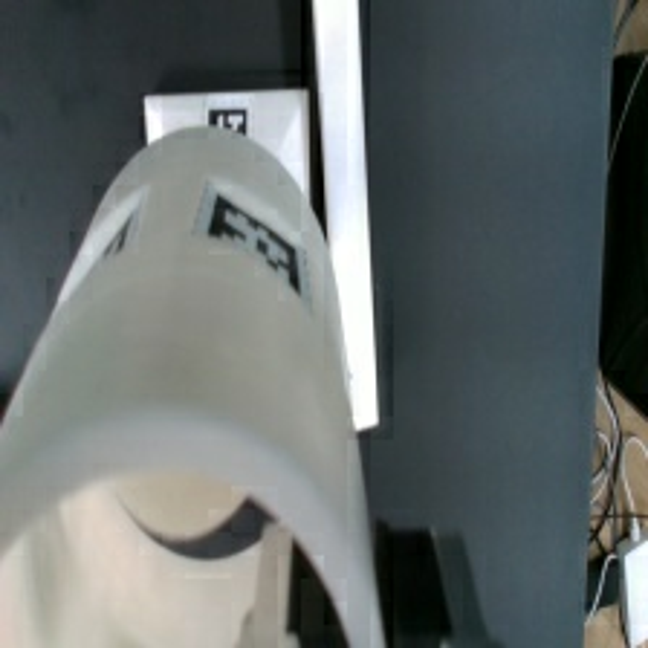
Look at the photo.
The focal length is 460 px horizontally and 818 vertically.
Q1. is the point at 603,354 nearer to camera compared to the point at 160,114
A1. No.

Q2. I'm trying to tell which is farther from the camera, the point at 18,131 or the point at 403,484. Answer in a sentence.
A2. Depth comparison of the point at 18,131 and the point at 403,484: the farther is the point at 403,484.

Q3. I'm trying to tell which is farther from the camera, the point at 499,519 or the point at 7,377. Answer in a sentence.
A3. For the point at 499,519 versus the point at 7,377, the deeper object is the point at 499,519.

